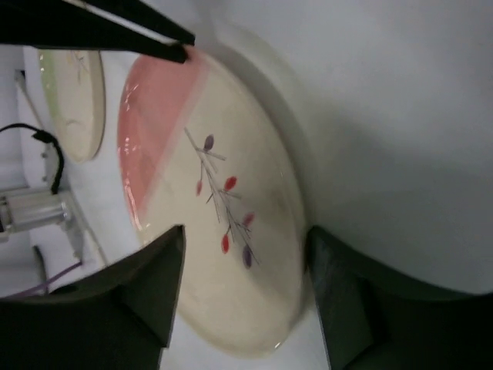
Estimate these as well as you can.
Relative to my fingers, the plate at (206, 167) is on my left.
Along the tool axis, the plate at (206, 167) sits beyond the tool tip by 5 centimetres.
